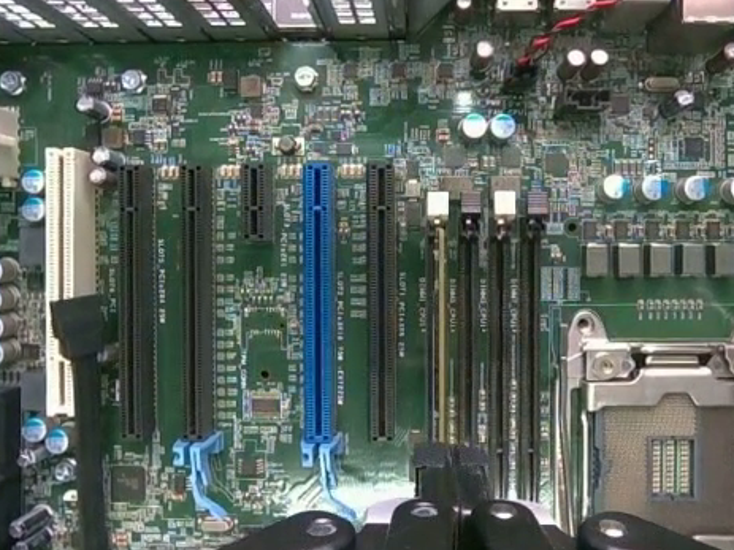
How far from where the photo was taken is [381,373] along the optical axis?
0.680ft

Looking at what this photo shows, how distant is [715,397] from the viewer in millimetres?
195

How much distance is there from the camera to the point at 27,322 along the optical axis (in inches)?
8.67

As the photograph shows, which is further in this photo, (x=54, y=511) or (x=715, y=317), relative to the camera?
(x=54, y=511)

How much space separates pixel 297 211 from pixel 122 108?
6.9 cm

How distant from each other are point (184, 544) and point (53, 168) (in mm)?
131

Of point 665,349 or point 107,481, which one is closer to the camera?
point 665,349

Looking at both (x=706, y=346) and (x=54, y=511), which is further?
(x=54, y=511)

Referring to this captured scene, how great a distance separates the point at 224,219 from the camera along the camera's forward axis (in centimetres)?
21.3

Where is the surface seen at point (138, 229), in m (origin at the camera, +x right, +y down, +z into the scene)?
(-0.075, -0.015, 0.212)

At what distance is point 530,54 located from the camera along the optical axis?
17.9cm

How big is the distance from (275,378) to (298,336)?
1.6 cm

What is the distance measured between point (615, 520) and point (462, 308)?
10.8cm

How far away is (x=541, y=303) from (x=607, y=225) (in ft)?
0.111

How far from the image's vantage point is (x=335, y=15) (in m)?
0.187

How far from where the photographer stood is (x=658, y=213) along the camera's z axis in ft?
0.654

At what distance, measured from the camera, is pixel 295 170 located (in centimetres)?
21.0

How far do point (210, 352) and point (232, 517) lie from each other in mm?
57

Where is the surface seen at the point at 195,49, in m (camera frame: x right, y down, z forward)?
(-0.057, -0.076, 0.211)

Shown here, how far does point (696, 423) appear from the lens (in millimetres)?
199

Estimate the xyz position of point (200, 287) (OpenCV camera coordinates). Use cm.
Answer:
(-5.5, 0.4, 21.2)
